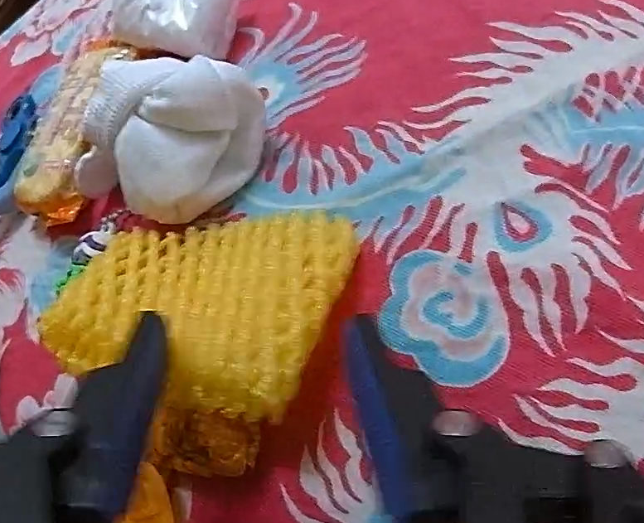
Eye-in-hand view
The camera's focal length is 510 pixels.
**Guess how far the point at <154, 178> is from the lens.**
As far as I can tell, the point at <154, 178> is 155 mm from the camera.

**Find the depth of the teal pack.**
I can't find the teal pack in this picture.

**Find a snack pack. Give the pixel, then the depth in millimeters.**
<61, 133>, 199 mm

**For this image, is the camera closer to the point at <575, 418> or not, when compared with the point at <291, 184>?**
yes

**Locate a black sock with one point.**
This image doesn't seem to have a black sock in it.

